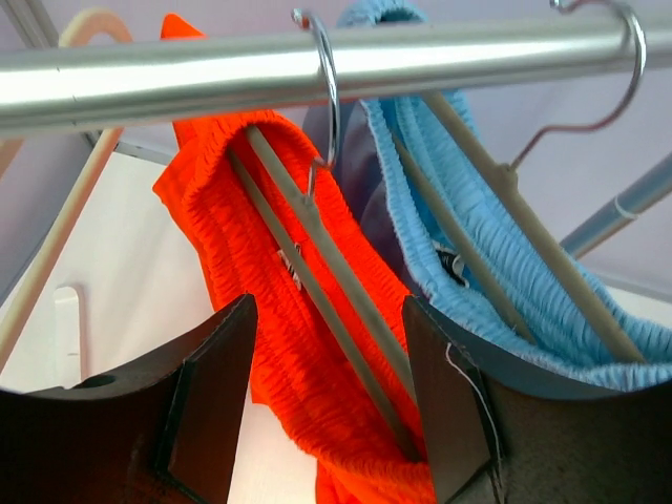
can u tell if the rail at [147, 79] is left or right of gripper left
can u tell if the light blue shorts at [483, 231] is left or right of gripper right
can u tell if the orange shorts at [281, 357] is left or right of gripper left
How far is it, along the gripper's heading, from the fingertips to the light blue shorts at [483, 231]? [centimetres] approximately 9.8 centimetres
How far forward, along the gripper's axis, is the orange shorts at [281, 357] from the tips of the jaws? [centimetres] approximately 2.5 centimetres
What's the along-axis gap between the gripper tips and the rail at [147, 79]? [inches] approximately 0.6 inches
